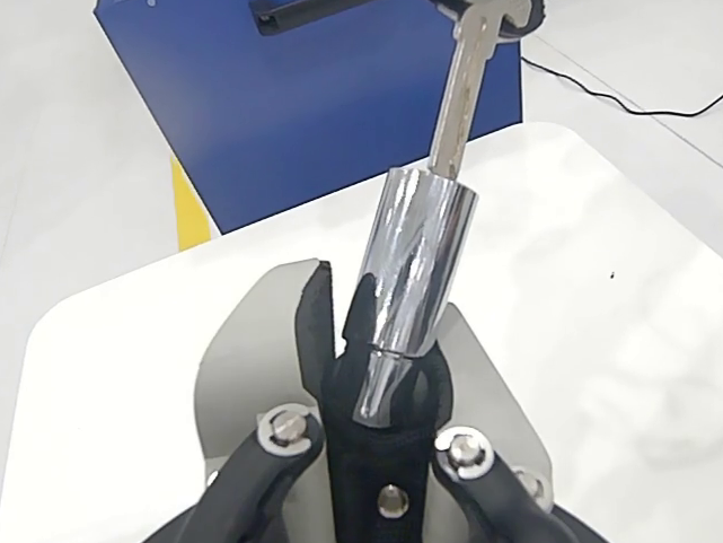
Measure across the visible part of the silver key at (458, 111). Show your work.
True size ≈ 3.6 cm
Endpoints: (443, 176), (482, 9)
Apparent size = sqrt((482 - 443)^2 + (176 - 9)^2) = 171 px
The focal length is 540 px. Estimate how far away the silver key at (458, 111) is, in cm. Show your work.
Distance from the camera = focal length * true size / apparent size = 540 * 3.6 / 171 = 11.4 cm
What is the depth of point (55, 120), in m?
2.34
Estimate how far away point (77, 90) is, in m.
2.49
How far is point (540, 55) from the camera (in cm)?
188.2
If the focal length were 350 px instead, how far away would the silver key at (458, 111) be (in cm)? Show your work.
Distance from the camera = focal length * true size / apparent size = 350 * 3.6 / 171 = 7.4 cm
